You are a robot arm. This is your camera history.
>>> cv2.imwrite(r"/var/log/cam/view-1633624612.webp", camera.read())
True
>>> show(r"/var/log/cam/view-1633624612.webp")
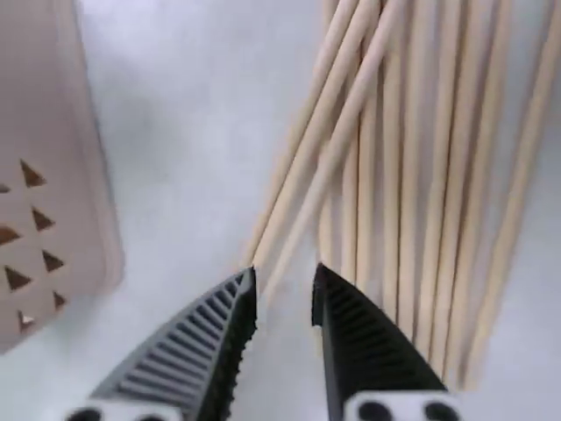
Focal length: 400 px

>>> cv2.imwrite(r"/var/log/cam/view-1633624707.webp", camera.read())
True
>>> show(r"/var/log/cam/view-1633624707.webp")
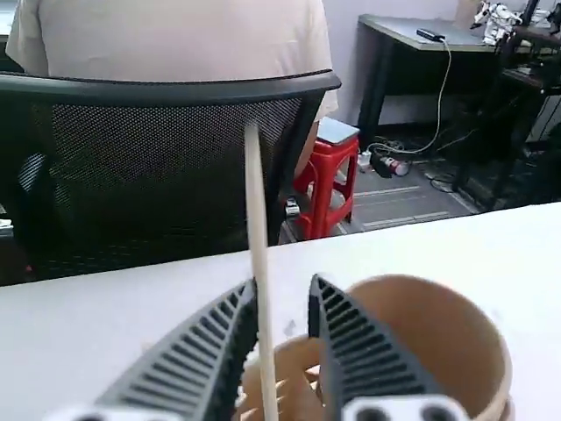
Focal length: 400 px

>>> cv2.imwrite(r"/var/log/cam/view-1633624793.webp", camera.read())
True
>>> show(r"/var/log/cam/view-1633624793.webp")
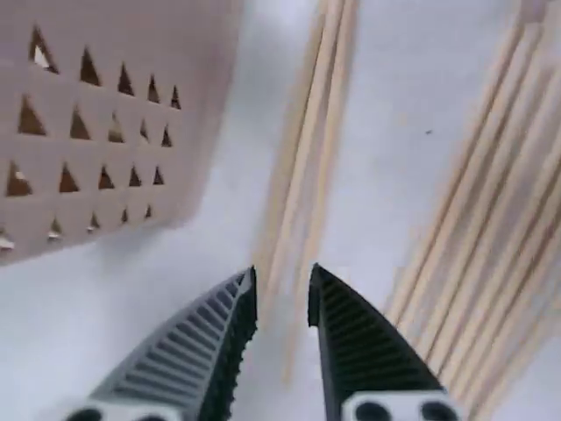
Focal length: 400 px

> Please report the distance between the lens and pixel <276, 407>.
roughly 206 mm
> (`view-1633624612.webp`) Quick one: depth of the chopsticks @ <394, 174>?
roughly 154 mm
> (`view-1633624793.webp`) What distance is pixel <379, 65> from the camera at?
roughly 166 mm
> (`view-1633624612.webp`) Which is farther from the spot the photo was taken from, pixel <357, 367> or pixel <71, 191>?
pixel <71, 191>
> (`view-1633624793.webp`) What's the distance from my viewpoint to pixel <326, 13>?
roughly 165 mm
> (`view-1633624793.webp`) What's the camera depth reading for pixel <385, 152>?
roughly 170 mm
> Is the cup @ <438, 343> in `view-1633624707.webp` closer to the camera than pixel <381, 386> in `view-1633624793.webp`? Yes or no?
no
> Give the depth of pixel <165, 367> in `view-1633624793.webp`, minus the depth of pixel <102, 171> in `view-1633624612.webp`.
-90 mm
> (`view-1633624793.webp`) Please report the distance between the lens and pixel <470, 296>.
roughly 170 mm
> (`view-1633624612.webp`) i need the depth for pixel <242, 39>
roughly 152 mm
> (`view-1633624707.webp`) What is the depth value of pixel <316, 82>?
roughly 462 mm
